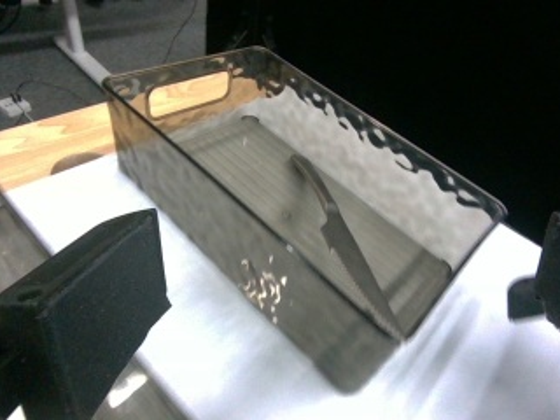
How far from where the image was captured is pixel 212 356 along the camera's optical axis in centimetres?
23.1

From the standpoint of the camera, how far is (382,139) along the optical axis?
0.305 m

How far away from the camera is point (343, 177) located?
0.354 metres

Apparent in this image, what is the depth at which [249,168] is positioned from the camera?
0.351 metres

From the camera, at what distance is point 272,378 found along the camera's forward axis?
22.7cm

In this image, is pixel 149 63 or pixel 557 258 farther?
pixel 149 63

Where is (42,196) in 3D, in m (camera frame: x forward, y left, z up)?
(0.292, 0.172, 0.010)

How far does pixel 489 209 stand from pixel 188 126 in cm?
26.5

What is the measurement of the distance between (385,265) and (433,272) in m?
0.041

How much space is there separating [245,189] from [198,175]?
0.330ft

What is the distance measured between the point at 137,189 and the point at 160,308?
23.7 cm

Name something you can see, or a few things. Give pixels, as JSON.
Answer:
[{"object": "knife", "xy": [340, 238]}]

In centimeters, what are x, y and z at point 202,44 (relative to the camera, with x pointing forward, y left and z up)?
(181.1, 35.9, 77.3)

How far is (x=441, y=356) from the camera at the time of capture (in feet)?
0.831

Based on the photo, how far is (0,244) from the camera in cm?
25.6

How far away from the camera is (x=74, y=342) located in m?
0.066

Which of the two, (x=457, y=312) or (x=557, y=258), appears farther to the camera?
(x=457, y=312)

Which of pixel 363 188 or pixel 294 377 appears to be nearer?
pixel 294 377
